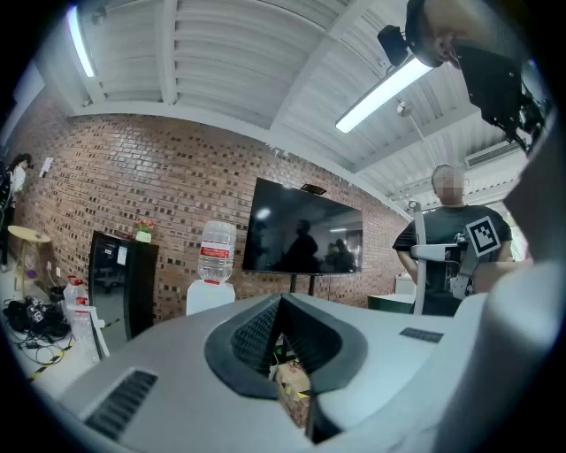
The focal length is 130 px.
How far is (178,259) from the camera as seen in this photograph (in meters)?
1.005

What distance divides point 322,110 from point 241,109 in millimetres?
1124

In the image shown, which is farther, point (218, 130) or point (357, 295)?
point (357, 295)

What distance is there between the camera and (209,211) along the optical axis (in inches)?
47.04

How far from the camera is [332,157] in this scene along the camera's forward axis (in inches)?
90.86

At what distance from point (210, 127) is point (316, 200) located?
154.0 cm

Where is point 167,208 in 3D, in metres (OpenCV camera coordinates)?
(-1.095, -0.156, 1.022)

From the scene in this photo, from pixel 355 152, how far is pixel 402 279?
3176 mm

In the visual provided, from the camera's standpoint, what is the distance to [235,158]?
4.575 ft

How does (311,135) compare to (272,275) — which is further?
(311,135)

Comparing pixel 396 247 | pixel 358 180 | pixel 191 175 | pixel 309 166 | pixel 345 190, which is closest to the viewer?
pixel 396 247

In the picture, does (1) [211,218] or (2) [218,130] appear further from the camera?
(2) [218,130]

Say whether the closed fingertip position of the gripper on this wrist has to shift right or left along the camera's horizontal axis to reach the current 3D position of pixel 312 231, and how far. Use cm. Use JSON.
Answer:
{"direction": "right", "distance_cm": 24.9}

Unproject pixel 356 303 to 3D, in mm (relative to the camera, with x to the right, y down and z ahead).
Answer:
(1228, 1330, 1886)

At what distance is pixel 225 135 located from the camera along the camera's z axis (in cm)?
137.3

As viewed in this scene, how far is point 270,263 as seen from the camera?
973 mm

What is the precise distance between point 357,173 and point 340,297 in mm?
2307

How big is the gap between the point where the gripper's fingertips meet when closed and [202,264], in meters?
0.937

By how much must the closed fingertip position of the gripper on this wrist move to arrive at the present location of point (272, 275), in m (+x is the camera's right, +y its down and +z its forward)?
(-0.124, 0.490, 1.261)

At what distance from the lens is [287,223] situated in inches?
42.59

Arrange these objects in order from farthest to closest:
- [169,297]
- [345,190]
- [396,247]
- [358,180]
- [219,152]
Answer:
[358,180] > [345,190] > [219,152] > [169,297] > [396,247]

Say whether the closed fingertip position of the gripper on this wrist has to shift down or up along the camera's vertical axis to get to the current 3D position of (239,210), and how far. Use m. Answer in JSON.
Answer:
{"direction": "up", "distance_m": 0.206}

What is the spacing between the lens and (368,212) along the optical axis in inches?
93.52

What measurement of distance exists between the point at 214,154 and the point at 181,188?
526 millimetres

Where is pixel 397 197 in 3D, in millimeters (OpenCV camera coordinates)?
(3075, -735, 2930)

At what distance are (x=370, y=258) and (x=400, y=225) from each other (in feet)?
6.972

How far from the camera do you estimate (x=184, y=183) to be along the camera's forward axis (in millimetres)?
1119
